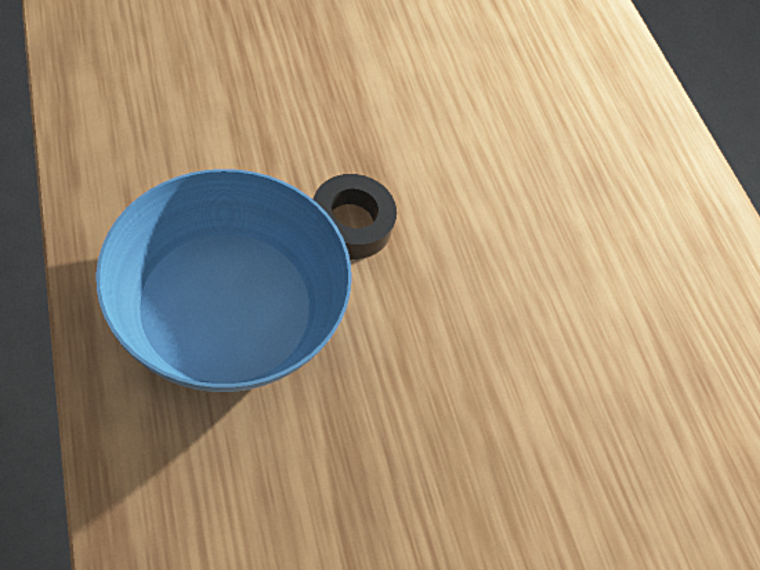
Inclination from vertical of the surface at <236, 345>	90 degrees
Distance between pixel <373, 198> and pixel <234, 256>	10.1 cm
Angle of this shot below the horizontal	59 degrees
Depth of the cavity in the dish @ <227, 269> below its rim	4.3 cm
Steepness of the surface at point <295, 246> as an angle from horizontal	59 degrees
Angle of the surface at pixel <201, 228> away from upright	33 degrees
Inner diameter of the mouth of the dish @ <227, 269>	14.0 cm
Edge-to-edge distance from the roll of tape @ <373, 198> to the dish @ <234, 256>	1.6 cm
